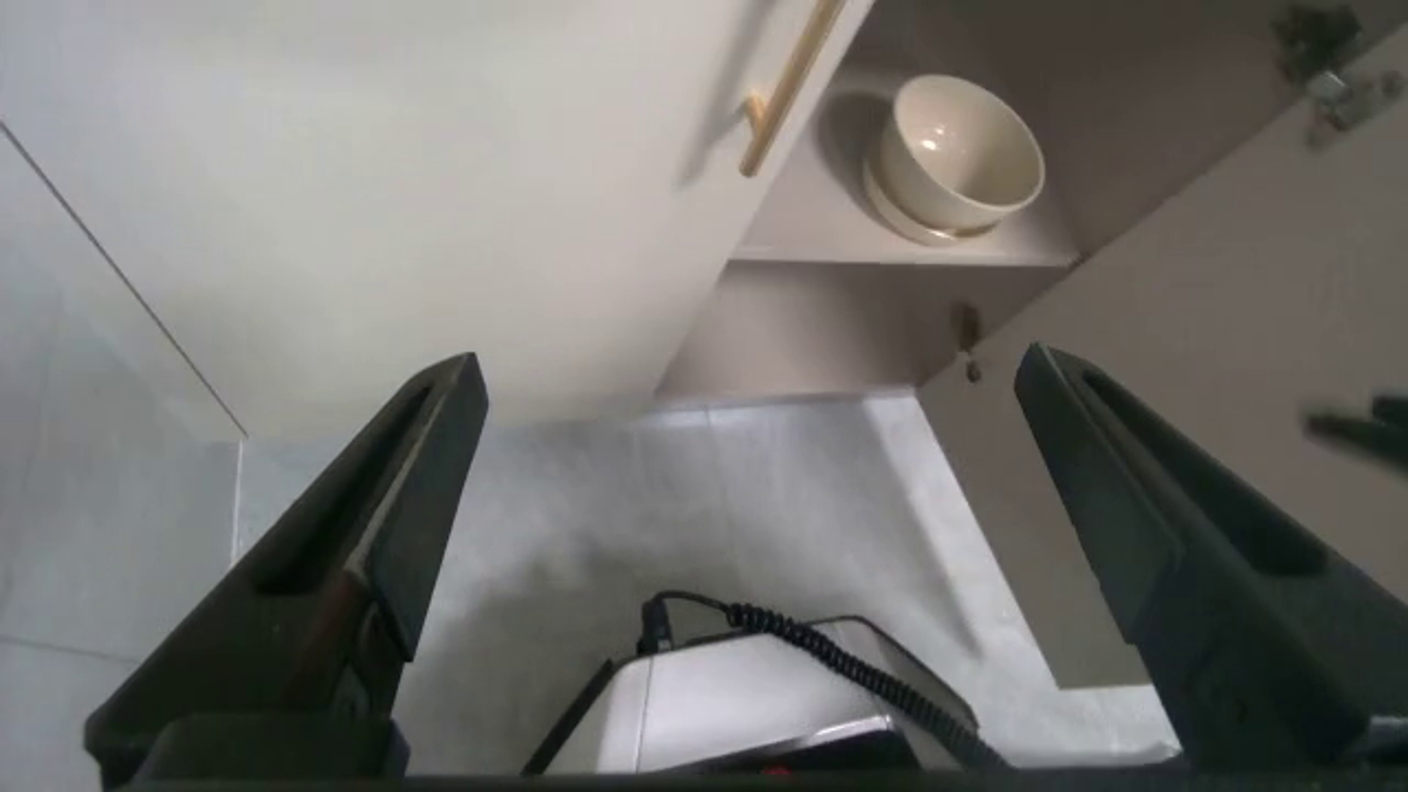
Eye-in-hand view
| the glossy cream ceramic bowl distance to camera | 65 cm |
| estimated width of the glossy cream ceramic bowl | 14 cm |
